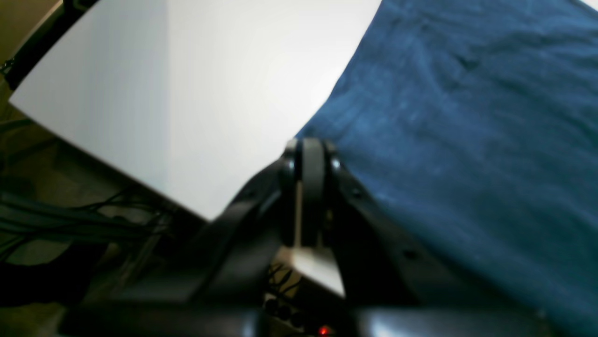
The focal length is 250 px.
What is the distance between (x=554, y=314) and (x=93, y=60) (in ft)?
1.186

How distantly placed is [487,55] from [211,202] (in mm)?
226

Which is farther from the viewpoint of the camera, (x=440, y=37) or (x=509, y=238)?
(x=440, y=37)

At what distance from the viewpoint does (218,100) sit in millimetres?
188

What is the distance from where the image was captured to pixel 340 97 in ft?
0.597

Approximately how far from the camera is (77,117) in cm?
18.9

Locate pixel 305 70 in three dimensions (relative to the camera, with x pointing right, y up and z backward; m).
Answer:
(0.001, 0.077, -0.194)

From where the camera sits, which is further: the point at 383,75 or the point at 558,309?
the point at 383,75

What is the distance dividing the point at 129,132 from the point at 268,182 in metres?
0.148

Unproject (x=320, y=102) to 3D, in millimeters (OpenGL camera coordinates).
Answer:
(12, 49, -182)

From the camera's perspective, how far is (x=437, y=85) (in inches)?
7.22

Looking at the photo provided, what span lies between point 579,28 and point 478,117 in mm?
121

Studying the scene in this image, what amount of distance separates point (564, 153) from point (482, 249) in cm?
8.8

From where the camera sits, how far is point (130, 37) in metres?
0.219

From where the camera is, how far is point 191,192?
0.530ft

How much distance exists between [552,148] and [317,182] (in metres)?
0.170

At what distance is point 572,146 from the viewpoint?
0.161 meters

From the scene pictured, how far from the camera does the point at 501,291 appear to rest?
13.5 centimetres

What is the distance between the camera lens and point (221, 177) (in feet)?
0.538

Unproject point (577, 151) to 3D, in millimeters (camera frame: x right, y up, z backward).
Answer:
(175, 13, -159)

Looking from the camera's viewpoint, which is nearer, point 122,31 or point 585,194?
point 585,194
